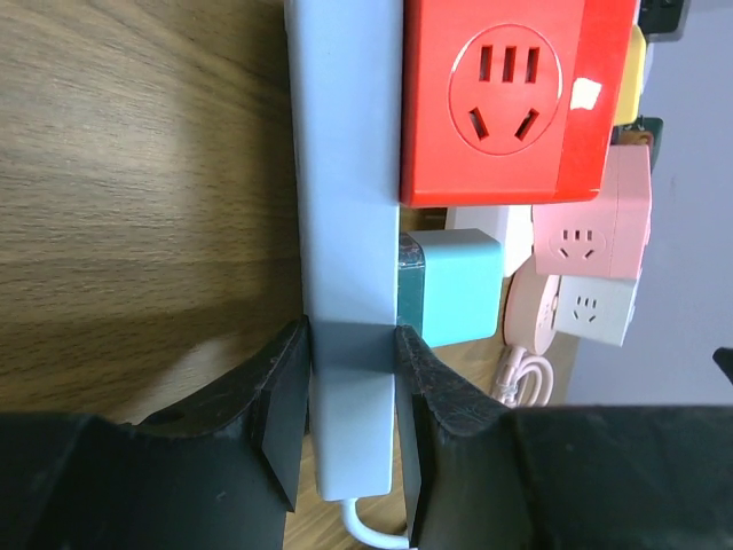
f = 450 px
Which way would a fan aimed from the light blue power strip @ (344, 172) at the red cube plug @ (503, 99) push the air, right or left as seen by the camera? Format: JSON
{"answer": "right"}
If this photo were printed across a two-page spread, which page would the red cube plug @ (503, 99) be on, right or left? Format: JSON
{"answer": "right"}
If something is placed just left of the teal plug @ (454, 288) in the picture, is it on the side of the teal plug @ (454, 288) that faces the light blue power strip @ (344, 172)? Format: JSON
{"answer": "yes"}
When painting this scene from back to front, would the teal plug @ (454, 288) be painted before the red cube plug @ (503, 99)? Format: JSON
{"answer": "yes"}
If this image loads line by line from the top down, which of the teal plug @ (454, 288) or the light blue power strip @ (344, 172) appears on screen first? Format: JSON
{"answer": "the light blue power strip"}
